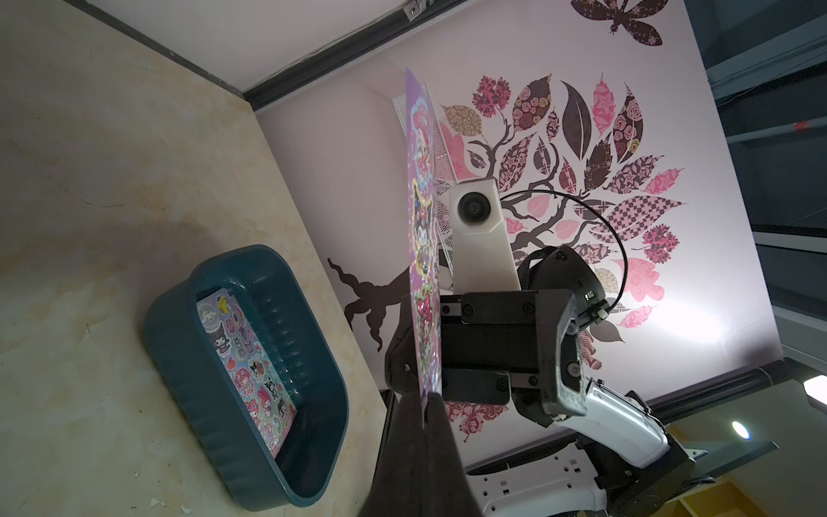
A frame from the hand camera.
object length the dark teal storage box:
24 centimeters
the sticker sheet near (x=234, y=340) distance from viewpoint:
32 centimeters
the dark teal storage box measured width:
17 centimeters
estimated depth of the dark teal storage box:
25 centimeters
